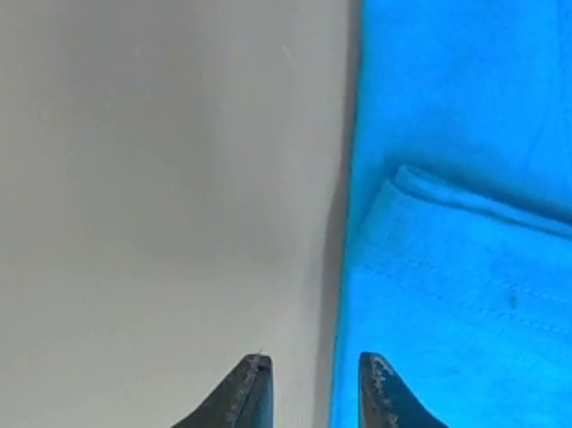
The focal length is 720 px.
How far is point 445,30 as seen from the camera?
15.3 cm

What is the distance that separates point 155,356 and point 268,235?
43 mm

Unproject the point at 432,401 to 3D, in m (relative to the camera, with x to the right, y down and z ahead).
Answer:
(0.038, 0.048, 0.181)

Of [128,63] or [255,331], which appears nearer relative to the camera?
[128,63]

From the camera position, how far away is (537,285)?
169mm

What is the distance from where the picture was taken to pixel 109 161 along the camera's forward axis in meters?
0.163

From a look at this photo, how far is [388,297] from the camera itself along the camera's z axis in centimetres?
16.9

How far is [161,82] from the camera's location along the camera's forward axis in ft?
0.521

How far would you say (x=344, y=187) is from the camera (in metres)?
0.170

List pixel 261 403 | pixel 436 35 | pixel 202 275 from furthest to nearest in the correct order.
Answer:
pixel 202 275, pixel 436 35, pixel 261 403

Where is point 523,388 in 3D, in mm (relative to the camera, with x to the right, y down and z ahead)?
(61, 45, 181)

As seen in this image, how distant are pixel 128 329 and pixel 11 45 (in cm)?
7.0

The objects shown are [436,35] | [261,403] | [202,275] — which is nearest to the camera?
[261,403]

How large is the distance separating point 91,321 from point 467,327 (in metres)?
0.092

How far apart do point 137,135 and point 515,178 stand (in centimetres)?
8.6

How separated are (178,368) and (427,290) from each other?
0.066 m

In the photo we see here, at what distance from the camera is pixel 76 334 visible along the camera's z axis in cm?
17.6

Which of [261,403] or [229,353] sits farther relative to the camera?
[229,353]

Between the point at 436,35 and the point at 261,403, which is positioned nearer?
the point at 261,403

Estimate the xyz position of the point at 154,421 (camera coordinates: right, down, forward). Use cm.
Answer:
(-3.5, 5.4, 18.6)

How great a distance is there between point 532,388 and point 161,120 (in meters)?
0.113

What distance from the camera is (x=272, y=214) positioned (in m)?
0.171

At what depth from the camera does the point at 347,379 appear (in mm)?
179
